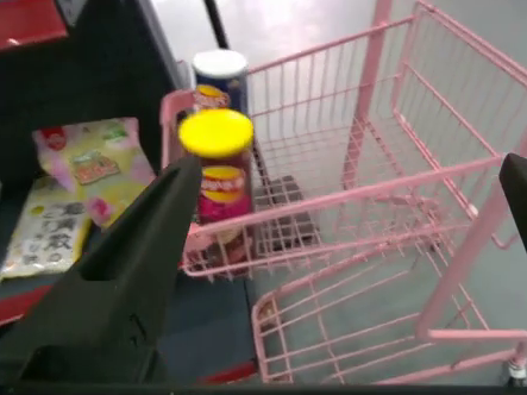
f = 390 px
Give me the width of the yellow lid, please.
About 6.6cm.
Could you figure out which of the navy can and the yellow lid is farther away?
The navy can.
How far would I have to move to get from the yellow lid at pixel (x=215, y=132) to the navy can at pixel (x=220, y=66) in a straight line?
About 16.2cm.
